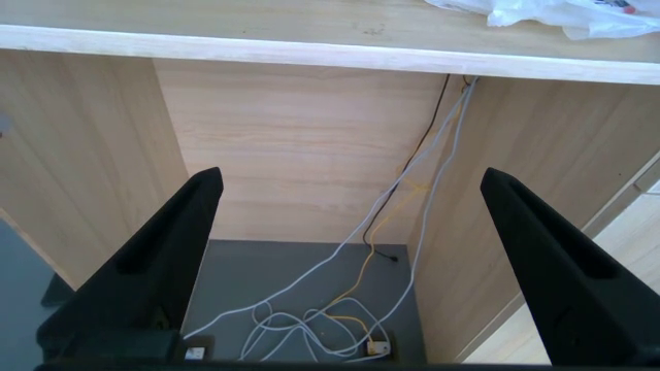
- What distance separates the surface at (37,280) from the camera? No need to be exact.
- Roughly 113 cm
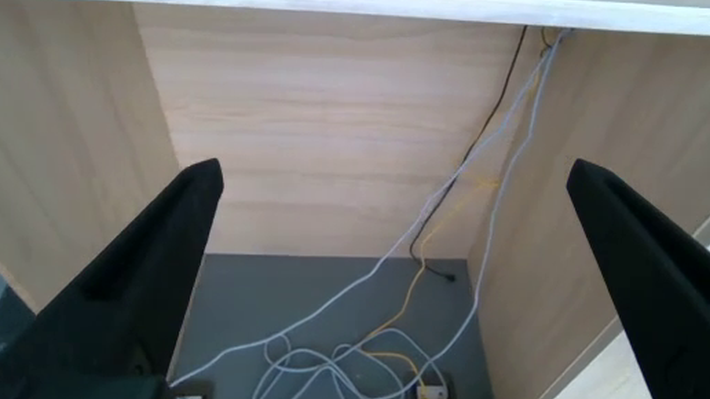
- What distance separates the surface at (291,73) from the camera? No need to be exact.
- Roughly 88 cm
